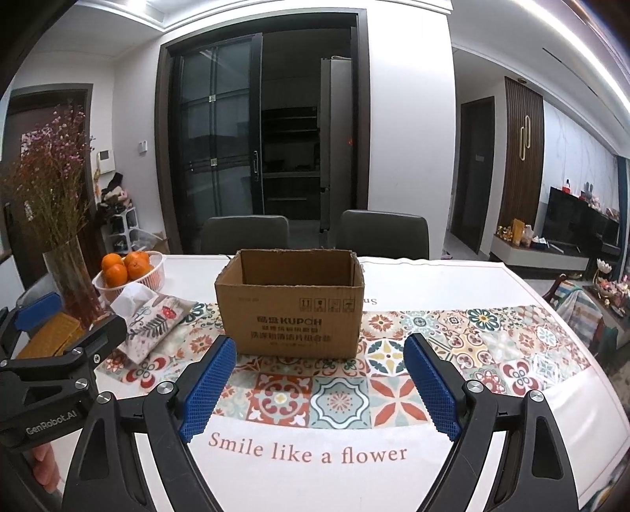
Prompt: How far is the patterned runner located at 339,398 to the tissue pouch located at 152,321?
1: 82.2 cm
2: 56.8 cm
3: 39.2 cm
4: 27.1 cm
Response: 3

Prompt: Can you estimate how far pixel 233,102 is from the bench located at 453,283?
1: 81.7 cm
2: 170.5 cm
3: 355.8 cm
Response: 2

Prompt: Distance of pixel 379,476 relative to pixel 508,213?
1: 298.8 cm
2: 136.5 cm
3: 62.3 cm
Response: 1

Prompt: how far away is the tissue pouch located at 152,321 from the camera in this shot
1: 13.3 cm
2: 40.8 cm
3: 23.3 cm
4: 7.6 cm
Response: 2

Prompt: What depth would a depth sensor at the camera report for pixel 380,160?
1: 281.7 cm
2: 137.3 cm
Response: 2

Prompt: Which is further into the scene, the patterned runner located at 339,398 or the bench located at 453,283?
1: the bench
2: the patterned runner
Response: 1

